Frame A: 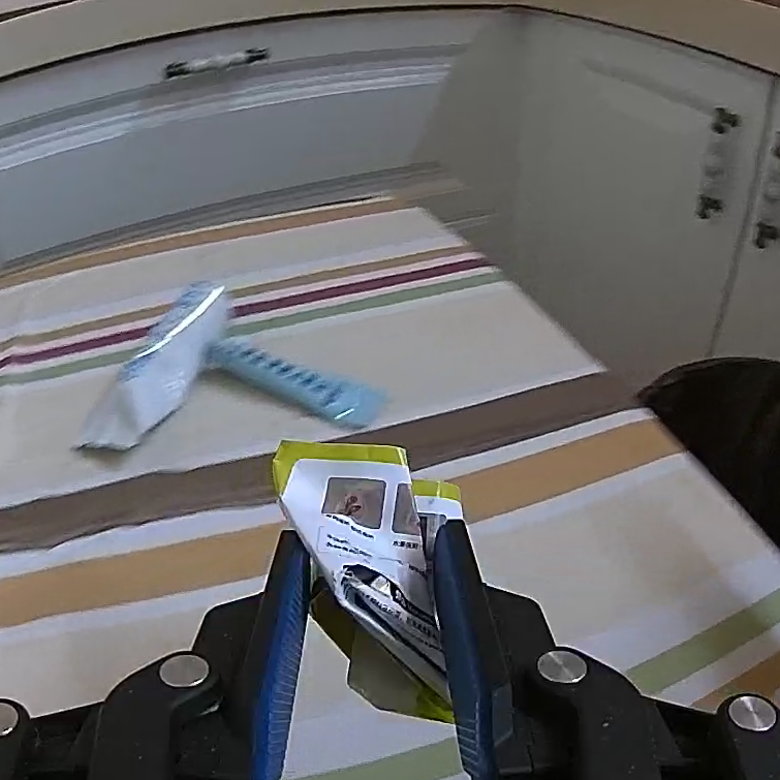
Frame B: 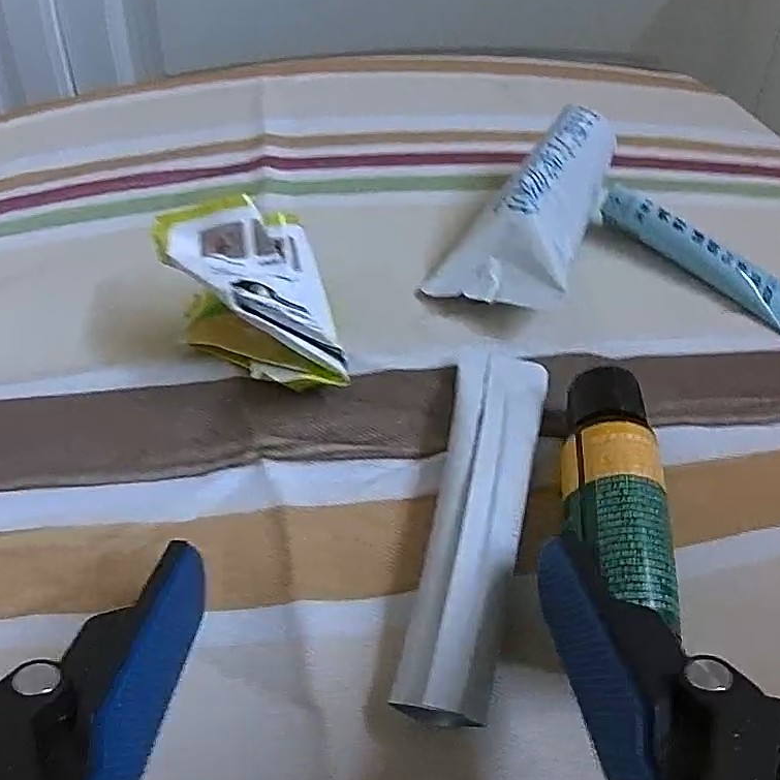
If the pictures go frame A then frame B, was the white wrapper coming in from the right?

no

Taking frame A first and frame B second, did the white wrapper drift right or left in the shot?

right

